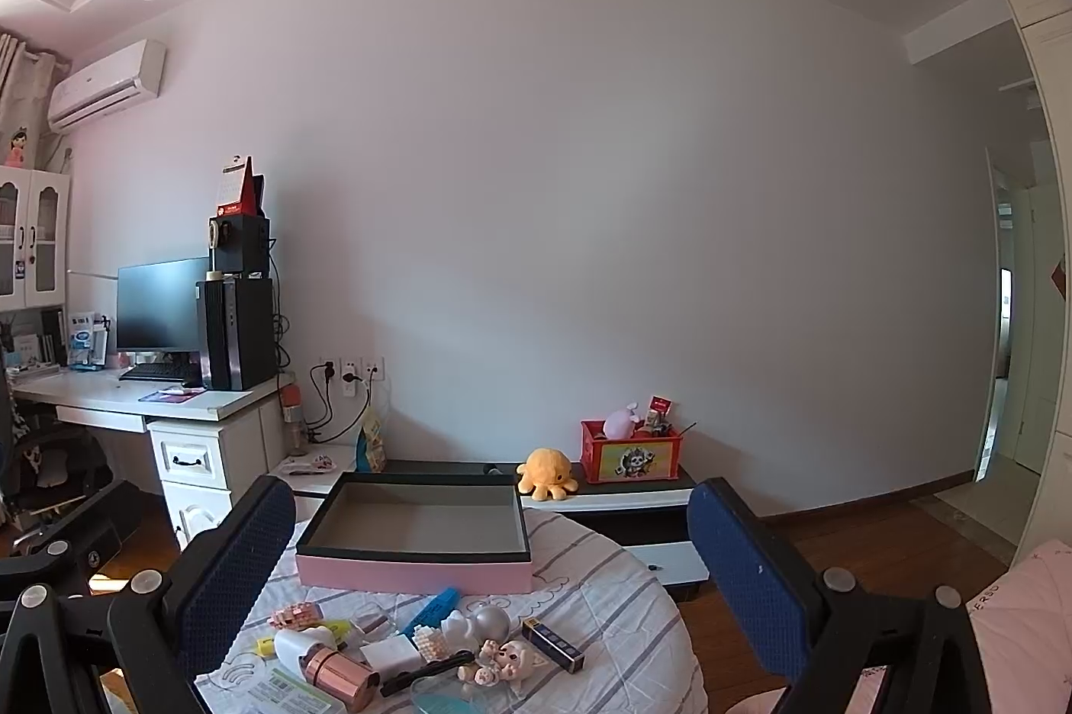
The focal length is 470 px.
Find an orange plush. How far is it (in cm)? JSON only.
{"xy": [545, 471], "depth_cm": 142.8}
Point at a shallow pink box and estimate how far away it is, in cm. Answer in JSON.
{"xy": [384, 533], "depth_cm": 62.4}
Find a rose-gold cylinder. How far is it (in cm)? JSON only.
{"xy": [342, 678], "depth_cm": 31.0}
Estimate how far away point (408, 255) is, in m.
1.659
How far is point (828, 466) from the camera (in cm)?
171.4
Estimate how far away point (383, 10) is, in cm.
154.5
